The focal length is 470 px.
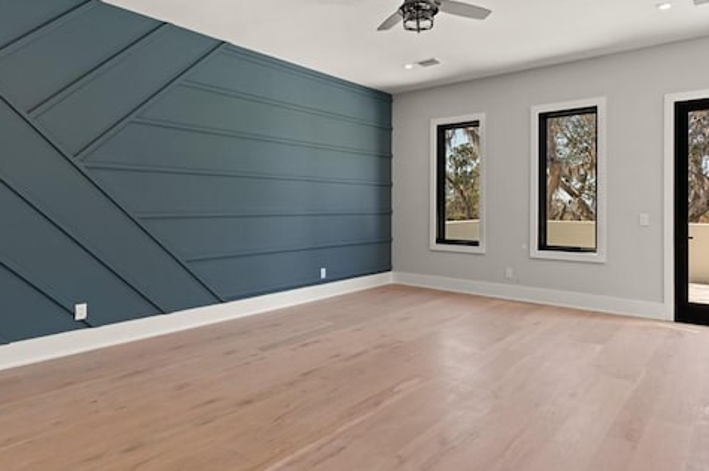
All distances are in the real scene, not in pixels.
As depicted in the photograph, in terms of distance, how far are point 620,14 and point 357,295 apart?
14.2ft

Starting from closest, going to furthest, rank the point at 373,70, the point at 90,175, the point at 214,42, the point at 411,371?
the point at 411,371
the point at 90,175
the point at 214,42
the point at 373,70

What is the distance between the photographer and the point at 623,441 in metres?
2.36

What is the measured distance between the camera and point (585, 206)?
549 centimetres

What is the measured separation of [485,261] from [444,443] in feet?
13.6

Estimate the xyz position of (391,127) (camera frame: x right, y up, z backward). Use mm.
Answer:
(595, 1700, -7232)

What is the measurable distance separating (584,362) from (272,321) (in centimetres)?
301

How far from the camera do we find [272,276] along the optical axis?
5.61m

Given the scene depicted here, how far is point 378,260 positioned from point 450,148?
78.1 inches

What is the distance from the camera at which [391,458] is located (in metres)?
2.30

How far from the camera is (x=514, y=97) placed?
5.88m

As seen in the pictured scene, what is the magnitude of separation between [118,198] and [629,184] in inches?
204

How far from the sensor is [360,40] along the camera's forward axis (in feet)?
15.8

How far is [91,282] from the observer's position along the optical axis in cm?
414

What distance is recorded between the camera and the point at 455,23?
4.28 meters

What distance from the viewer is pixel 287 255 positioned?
18.9 ft

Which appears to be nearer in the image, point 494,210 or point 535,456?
point 535,456

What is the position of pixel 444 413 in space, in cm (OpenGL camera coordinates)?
(53, -103, -276)

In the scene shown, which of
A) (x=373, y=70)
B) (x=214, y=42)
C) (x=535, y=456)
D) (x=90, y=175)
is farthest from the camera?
(x=373, y=70)

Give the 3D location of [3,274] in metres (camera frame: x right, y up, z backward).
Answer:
(-2.55, -0.28, -3.67)

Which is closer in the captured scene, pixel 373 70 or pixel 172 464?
pixel 172 464

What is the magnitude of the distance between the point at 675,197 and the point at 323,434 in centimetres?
438

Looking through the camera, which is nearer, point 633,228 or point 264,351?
point 264,351
